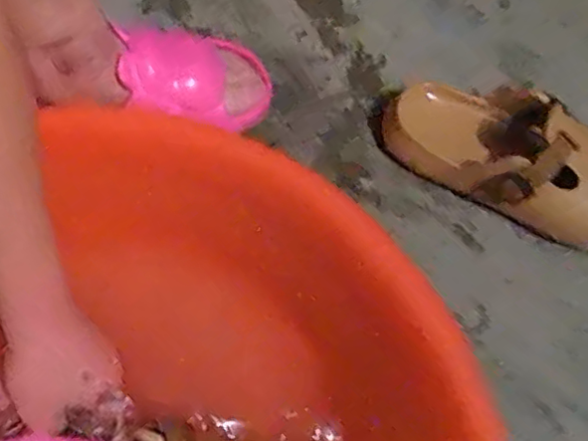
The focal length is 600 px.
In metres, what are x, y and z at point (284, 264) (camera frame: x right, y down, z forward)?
(-0.007, 0.028, 0.394)

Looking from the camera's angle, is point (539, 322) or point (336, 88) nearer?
point (539, 322)

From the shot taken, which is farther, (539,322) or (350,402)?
(539,322)

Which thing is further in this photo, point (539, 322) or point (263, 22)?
point (263, 22)

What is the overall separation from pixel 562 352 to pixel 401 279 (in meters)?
0.236

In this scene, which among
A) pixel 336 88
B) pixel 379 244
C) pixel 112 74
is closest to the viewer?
pixel 379 244

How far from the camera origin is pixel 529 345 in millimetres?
523

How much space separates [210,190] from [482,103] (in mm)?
285

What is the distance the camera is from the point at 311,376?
39.9 centimetres

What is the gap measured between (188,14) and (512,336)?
17.60 inches

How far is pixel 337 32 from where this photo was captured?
635mm

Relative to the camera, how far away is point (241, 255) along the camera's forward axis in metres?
0.404

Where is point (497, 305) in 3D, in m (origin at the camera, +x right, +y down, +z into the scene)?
(0.175, 0.072, 0.533)

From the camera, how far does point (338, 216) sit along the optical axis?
376 millimetres

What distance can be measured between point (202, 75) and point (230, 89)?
1.12 inches

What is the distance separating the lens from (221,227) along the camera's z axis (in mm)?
404

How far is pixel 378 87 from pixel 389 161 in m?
0.085

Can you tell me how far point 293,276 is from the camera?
0.394m

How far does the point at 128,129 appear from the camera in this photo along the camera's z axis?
1.317 ft

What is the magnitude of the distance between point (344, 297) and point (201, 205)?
0.370ft

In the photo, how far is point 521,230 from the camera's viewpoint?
0.542 m

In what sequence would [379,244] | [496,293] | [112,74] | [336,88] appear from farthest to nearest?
1. [336,88]
2. [496,293]
3. [112,74]
4. [379,244]

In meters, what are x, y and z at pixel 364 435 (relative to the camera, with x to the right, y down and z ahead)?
(0.043, 0.133, 0.384)
